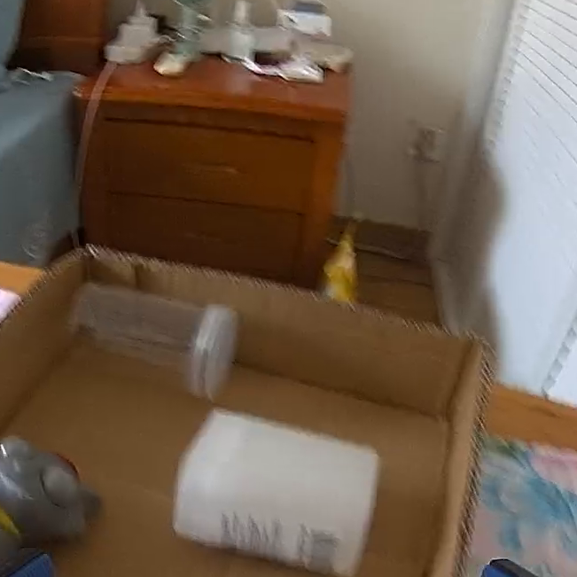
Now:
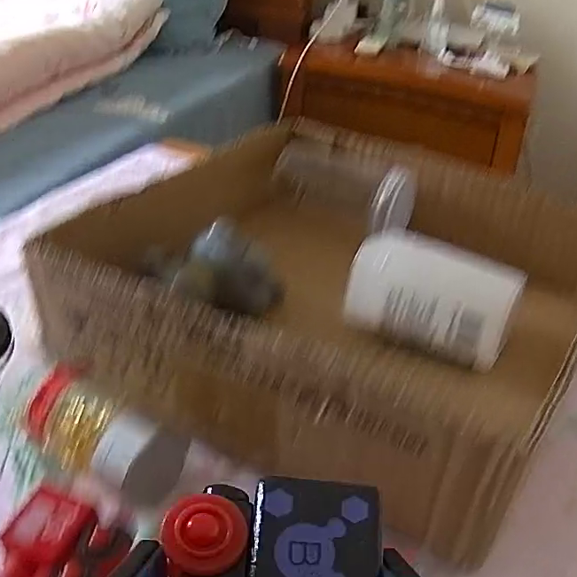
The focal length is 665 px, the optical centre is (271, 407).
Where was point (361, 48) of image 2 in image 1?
[161, 68]
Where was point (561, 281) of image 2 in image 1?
[416, 404]
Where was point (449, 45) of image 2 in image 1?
[256, 52]
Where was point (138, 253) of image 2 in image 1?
out of view
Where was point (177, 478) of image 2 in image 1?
out of view
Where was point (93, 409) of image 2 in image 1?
out of view
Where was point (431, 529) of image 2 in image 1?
out of view
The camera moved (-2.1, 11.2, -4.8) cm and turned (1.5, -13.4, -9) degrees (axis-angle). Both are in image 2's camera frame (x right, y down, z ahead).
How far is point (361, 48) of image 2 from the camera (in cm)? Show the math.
Same point in image 1: (161, 68)
Lens distortion: too large to triangulate
Depth by eye ≈ 113.7 cm
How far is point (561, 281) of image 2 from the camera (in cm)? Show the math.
Same point in image 1: (416, 404)
Lens distortion: too large to triangulate
Depth by eye ≈ 40.7 cm
